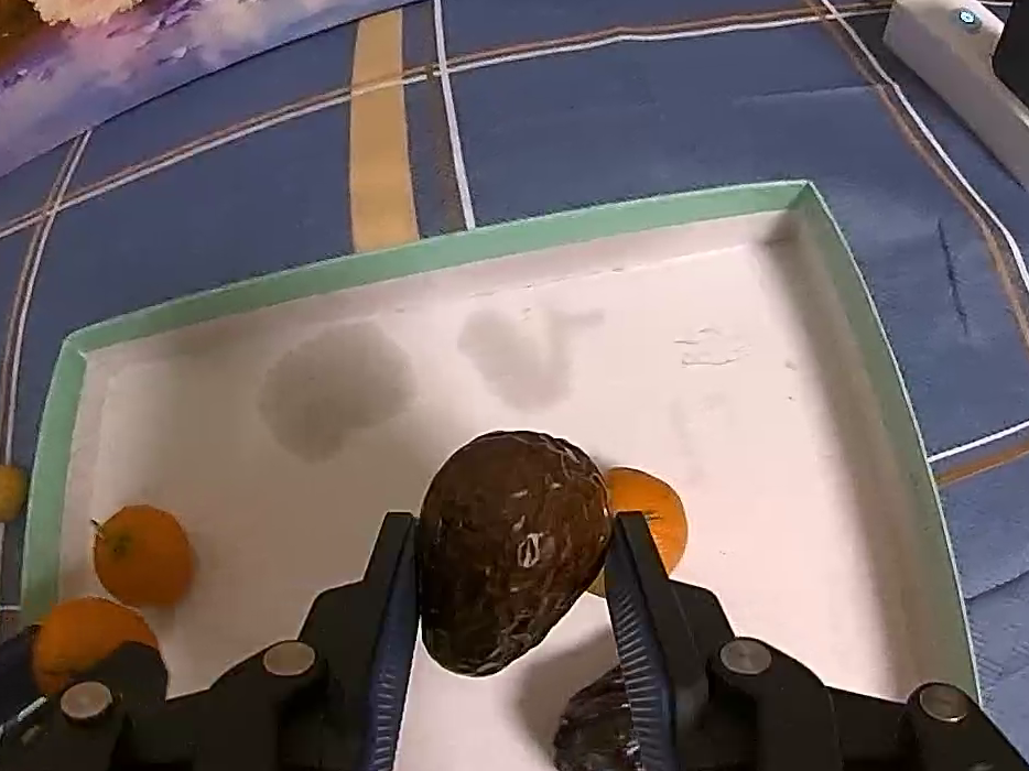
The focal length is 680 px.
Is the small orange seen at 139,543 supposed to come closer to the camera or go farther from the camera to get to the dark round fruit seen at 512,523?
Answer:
Closer.
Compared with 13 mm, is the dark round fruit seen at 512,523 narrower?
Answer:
No.
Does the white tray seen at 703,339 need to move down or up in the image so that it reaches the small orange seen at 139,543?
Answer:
Down.
